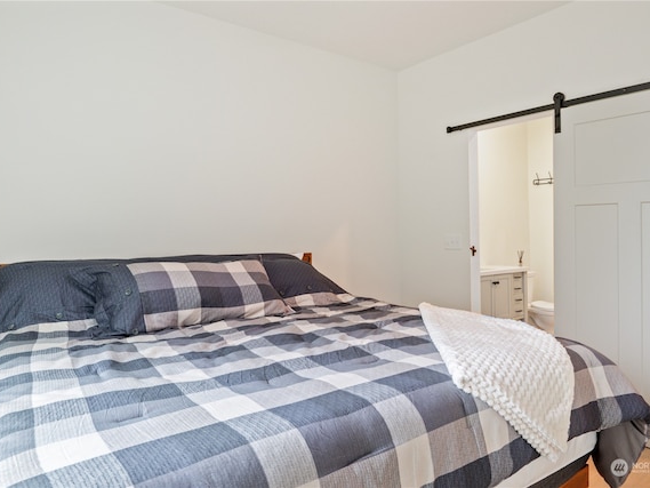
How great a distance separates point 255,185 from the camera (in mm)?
2995

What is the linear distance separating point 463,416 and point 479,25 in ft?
8.70

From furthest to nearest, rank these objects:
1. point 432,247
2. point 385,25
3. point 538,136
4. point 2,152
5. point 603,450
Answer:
point 538,136 > point 432,247 > point 385,25 > point 2,152 > point 603,450

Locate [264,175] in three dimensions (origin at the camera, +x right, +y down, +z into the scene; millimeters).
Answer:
(-393, -446, 3032)

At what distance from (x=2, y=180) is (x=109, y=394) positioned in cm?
164

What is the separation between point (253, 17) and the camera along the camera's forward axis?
9.19 feet

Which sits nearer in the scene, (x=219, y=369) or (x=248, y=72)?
(x=219, y=369)

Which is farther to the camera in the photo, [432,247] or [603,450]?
[432,247]

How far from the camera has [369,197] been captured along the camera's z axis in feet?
11.8

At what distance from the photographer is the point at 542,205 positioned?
4605 mm

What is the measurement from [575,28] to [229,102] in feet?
6.77

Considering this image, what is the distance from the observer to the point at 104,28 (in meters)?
2.44

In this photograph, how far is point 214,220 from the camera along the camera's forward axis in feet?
9.27

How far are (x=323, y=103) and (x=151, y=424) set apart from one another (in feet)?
9.12

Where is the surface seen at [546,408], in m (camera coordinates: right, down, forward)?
(0.61, 0.45, 1.26)

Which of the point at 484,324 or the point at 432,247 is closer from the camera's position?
the point at 484,324

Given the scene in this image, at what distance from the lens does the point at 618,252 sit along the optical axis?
248cm

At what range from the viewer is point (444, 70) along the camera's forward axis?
3403 millimetres

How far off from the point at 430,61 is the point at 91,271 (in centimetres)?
277

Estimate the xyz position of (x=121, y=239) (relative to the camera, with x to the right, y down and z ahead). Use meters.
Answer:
(-1.09, -0.02, 2.51)

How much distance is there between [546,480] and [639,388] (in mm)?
1397

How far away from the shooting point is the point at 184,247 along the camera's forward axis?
107 inches

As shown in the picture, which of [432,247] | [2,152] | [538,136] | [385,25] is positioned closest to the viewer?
[2,152]
